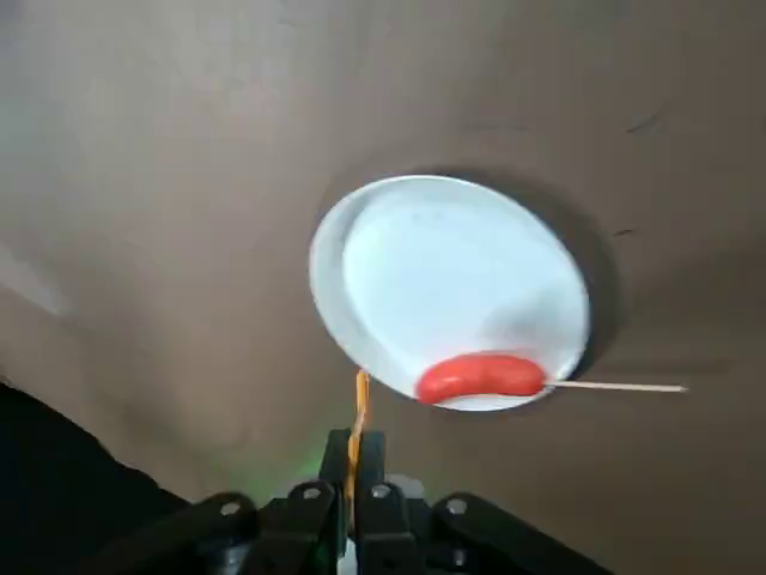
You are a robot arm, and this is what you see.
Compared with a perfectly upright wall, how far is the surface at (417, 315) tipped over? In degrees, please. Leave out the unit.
88
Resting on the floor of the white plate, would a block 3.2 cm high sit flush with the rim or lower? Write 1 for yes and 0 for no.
0
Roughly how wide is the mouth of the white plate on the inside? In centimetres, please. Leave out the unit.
17.3
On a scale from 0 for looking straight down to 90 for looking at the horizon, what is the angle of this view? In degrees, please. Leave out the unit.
41
